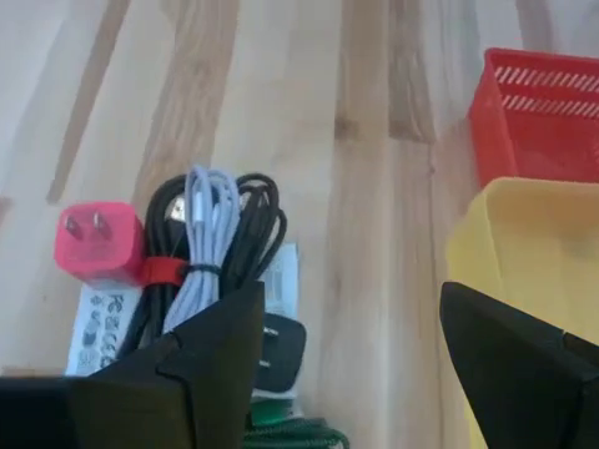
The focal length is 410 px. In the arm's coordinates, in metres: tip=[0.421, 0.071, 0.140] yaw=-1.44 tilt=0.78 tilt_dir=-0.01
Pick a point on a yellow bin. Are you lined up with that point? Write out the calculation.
Yellow bin: at (590, 253)
Going straight down, the gripper lands at: (299, 355)
Offset right in the image ~ 0.220 m
Offset up in the image ~ 0.076 m
Image right, in the arm's axes = (cos(yaw), sin(yaw)) = (cos(-1.44), sin(-1.44)) = (0.130, -0.991)
Image up, in the arm's axes = (-sin(yaw), cos(yaw)) = (0.991, 0.130)
Move = offset right * image right + offset up * image up = 0.220 * (0.130, -0.991) + 0.076 * (0.991, 0.130) = (0.104, -0.208) m
Target = tip + move = (0.421, 0.071) + (0.104, -0.208) = (0.525, -0.137) m
Distance to move = sqrt(0.104**2 + (-0.208)**2) = 0.233 m
Lined up (within 0.02 m)? 0.233 >= 0.02, so no
